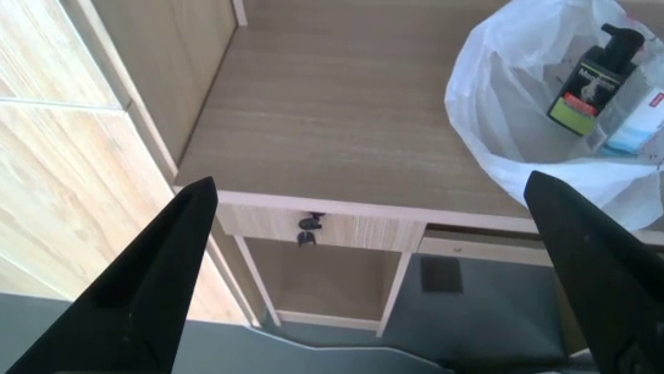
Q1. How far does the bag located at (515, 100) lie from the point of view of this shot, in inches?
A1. Around 21.4 in.

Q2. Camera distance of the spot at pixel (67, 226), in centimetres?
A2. Around 62.6 cm.

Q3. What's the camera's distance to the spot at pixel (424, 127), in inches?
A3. Around 20.5 in.

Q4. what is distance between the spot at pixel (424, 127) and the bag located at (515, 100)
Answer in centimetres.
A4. Around 13.7 cm.

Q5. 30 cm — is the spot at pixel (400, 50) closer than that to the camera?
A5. No.

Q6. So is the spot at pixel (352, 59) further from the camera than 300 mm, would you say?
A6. Yes.

